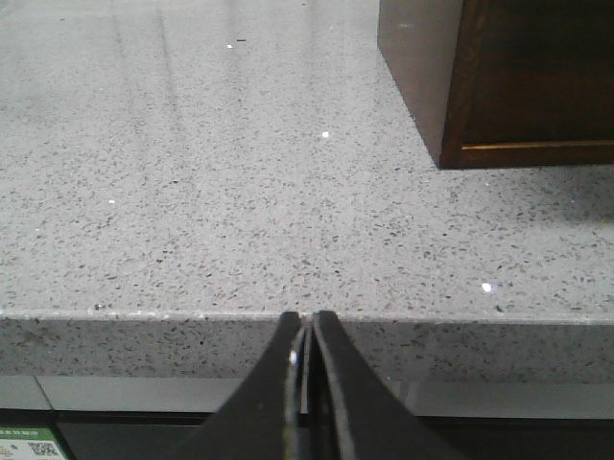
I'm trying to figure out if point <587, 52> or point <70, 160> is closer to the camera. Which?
point <587, 52>
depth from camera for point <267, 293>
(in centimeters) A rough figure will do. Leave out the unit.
19
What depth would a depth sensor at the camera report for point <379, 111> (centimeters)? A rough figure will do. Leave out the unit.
34
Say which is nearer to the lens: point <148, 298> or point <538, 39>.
point <148, 298>
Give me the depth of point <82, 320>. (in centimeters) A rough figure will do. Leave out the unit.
19
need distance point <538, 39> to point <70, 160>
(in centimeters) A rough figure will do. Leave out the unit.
27
